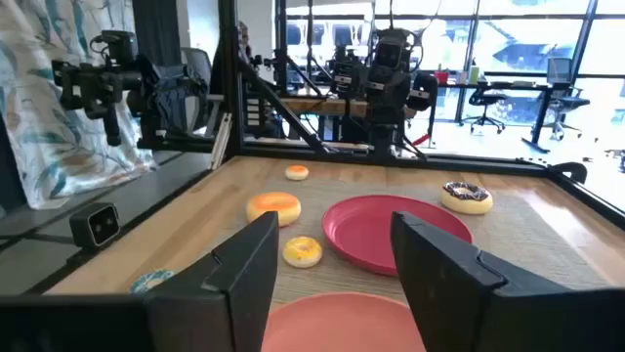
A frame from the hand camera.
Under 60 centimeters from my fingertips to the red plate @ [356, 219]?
Yes.

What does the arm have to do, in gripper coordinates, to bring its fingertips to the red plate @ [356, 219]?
6.2 centimeters to the right, 18.1 centimeters down and 34.4 centimeters forward.

